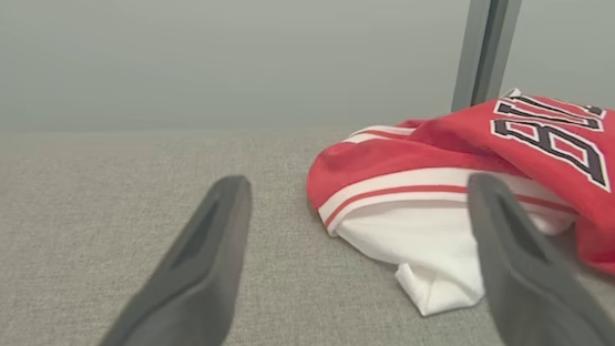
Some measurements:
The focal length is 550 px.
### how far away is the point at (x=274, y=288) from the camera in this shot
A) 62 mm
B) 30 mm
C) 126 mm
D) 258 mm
D

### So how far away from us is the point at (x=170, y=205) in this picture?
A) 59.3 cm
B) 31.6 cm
B

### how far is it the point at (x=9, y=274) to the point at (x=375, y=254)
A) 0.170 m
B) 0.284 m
A

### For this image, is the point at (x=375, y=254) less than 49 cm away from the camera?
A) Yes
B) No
A

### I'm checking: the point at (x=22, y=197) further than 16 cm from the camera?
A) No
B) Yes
B

